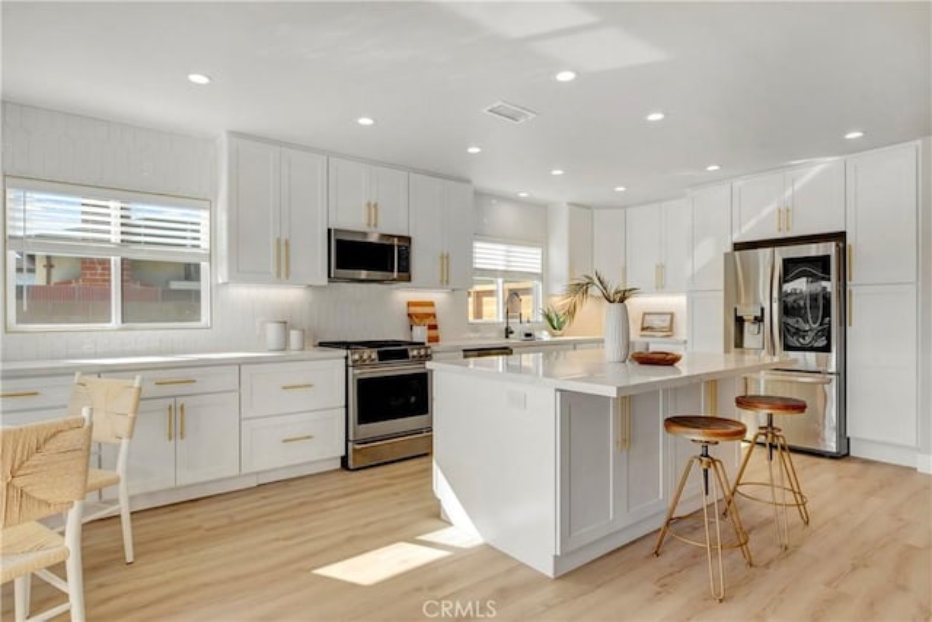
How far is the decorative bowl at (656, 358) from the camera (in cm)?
287.3
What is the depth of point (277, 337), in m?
4.129
